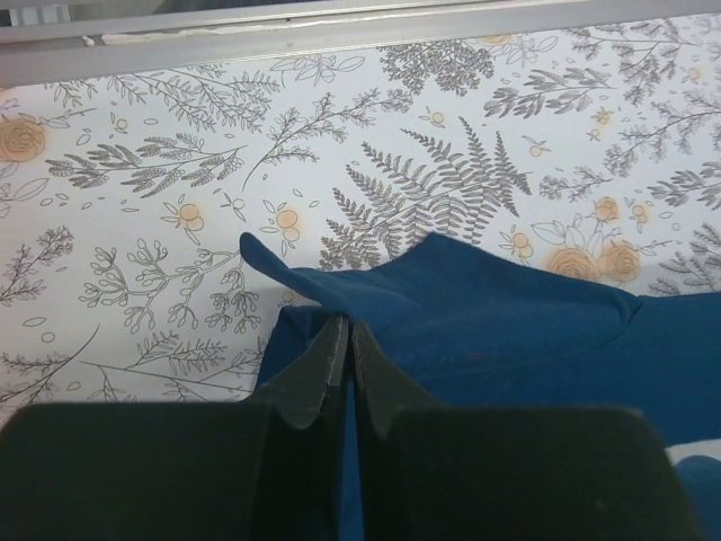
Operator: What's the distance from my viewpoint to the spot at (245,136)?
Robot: around 275 mm
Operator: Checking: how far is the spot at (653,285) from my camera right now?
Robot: around 308 mm
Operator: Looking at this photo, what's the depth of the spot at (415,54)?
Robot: around 303 mm
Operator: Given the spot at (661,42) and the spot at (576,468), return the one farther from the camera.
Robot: the spot at (661,42)
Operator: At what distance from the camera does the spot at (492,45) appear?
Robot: around 314 mm
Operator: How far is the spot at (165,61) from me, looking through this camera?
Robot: around 275 mm
